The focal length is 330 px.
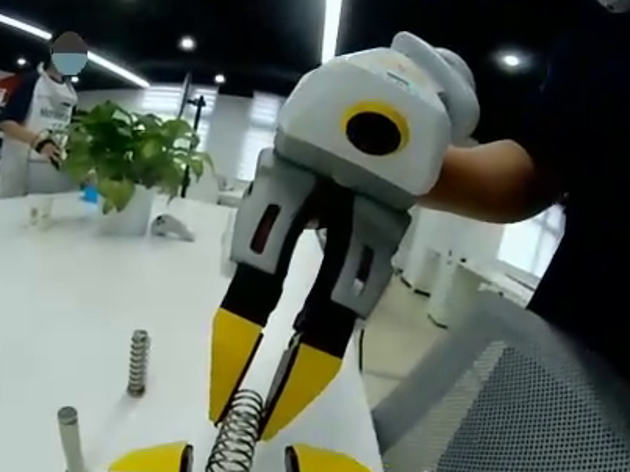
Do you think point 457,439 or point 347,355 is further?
point 347,355

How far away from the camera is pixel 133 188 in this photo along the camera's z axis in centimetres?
66.5

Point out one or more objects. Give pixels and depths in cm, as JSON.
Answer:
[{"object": "bare pin", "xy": [72, 444], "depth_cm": 11.0}]

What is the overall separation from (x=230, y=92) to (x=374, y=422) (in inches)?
199.52

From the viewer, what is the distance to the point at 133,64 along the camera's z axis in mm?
3977

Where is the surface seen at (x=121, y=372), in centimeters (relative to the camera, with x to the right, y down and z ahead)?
(-16.7, 11.7, 23.3)

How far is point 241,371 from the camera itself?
0.400 ft

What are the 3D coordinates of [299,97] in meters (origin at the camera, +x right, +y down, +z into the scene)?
(-0.004, -0.058, 0.130)

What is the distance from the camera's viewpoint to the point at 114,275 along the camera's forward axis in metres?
0.443

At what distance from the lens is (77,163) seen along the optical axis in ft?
2.026

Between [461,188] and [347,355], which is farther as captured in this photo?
[347,355]

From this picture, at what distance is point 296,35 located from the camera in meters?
3.429

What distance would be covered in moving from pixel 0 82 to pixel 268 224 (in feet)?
18.462

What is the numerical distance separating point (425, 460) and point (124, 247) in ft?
2.114

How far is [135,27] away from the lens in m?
3.194

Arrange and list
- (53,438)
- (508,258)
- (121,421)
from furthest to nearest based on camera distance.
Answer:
(508,258), (121,421), (53,438)

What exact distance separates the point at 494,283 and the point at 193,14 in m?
4.265

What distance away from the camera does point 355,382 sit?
34.7 centimetres
